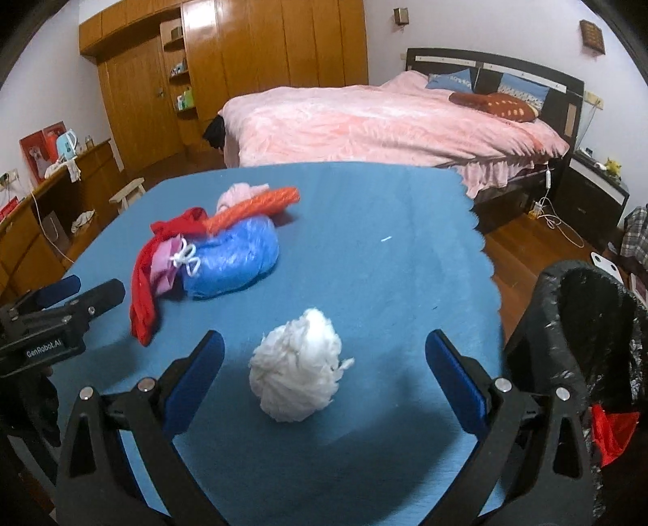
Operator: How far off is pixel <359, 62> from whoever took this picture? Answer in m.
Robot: about 2.47 m
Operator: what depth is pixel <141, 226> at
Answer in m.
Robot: about 0.30 m
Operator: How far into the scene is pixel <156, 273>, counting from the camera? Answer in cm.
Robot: about 16 cm
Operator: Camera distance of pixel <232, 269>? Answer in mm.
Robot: about 177 mm
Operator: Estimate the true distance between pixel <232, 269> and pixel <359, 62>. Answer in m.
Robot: about 3.59 m
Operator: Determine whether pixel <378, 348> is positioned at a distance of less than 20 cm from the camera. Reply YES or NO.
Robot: YES
